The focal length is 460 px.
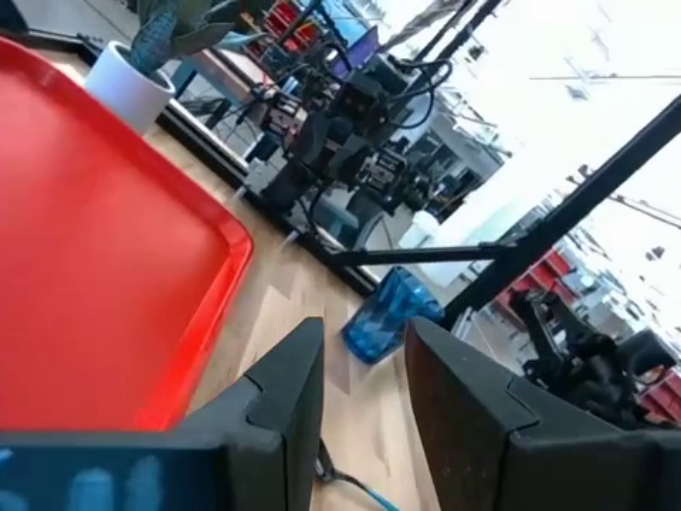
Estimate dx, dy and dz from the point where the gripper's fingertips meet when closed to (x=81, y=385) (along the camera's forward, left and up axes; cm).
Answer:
(15.2, 15.8, -5.6)

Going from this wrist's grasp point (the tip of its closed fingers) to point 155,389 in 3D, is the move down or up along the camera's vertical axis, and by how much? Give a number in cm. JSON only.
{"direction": "down", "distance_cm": 6.9}

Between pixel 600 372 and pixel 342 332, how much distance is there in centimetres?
44.7

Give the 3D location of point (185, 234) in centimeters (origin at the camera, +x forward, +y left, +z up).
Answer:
(49.6, 16.9, 2.2)

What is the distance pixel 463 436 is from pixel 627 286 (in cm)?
455.6

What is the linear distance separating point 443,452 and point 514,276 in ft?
2.430

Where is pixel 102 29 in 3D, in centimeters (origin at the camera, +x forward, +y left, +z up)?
(368.9, 194.3, 185.1)

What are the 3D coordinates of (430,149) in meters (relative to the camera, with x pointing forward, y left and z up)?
(4.600, -0.893, 1.050)

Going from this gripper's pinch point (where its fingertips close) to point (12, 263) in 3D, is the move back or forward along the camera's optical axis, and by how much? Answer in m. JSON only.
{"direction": "forward", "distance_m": 0.181}

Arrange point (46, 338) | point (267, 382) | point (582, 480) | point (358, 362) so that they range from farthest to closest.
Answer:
1. point (358, 362)
2. point (46, 338)
3. point (267, 382)
4. point (582, 480)

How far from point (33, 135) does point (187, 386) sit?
300mm

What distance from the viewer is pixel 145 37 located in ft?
1.818

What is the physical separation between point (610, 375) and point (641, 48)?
4.170 m

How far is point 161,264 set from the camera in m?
0.418

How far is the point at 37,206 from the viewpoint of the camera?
0.350 m

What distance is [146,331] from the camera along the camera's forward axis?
0.336 m

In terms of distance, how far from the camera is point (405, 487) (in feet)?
1.445

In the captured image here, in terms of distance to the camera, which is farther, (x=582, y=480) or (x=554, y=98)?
(x=554, y=98)

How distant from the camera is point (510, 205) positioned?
4.335 metres

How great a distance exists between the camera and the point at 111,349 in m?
0.298

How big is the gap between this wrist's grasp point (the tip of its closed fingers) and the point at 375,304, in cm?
48.4

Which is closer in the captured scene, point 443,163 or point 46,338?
point 46,338

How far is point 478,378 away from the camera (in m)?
0.075

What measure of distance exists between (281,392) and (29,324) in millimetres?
268

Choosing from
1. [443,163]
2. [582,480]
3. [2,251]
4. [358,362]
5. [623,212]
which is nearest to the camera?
[582,480]

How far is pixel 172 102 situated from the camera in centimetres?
77.7

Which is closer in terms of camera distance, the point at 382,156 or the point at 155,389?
the point at 155,389
